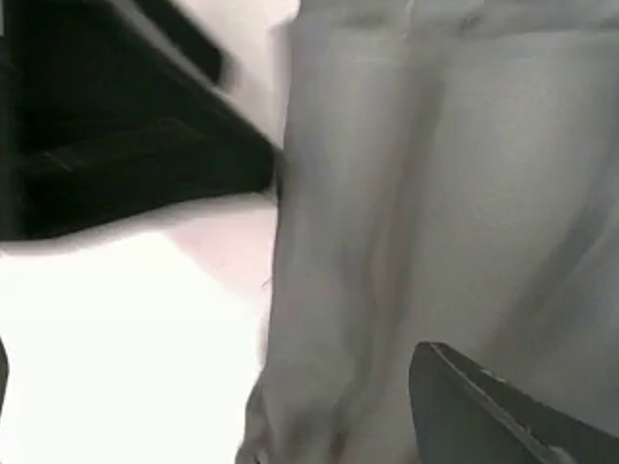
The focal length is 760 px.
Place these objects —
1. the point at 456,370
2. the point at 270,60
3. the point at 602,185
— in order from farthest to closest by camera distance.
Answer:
1. the point at 270,60
2. the point at 602,185
3. the point at 456,370

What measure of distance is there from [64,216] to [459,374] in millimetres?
133

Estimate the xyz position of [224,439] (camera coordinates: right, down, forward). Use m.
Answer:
(-0.041, 0.100, 0.355)

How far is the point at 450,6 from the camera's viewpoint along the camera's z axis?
0.284m

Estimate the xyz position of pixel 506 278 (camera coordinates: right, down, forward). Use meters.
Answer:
(0.069, 0.017, 0.275)

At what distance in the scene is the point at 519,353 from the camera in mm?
279

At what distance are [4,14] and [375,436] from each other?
0.209 metres

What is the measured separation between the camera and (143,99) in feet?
0.690

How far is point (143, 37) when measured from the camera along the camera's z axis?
7.99 inches

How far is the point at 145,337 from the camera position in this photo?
1.229ft

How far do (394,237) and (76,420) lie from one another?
0.220 m

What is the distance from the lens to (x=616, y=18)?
26.1cm

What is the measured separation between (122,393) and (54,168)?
208 mm

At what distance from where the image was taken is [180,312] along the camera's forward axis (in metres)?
0.364

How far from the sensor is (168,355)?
36.8 centimetres

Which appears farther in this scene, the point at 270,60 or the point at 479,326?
the point at 270,60

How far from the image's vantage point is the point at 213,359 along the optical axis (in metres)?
0.357

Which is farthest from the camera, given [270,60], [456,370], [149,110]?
[270,60]

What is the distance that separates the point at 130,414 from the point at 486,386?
29.8 centimetres

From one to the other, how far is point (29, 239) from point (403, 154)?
0.135 meters

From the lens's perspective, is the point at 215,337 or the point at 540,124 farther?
the point at 215,337

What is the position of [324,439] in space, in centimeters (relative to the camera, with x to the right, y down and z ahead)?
(0.6, 8.5, 30.5)

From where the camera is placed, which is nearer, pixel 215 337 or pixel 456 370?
pixel 456 370
